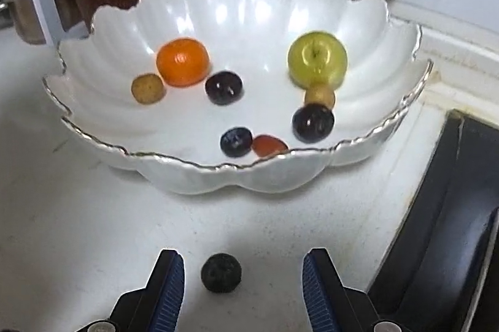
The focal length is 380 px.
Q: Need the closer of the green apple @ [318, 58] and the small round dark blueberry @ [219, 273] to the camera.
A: the small round dark blueberry
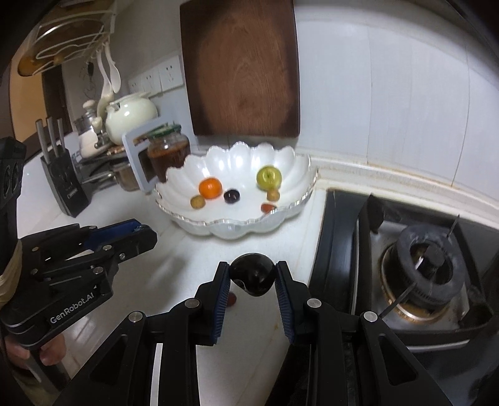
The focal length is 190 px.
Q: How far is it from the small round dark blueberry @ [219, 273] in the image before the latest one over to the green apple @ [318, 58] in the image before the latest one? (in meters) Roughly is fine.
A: 0.17 m
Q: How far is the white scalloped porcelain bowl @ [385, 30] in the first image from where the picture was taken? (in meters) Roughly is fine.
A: 0.29 m
